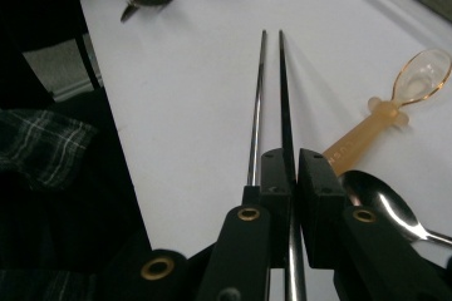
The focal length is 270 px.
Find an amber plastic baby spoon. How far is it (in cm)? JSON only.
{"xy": [425, 72], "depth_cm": 19.0}
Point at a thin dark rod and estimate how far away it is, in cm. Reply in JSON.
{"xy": [255, 136], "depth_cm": 18.3}
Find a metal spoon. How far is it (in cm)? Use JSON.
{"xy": [369, 192], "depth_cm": 14.3}
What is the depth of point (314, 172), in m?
0.085
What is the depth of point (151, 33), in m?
0.253
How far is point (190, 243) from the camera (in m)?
0.154
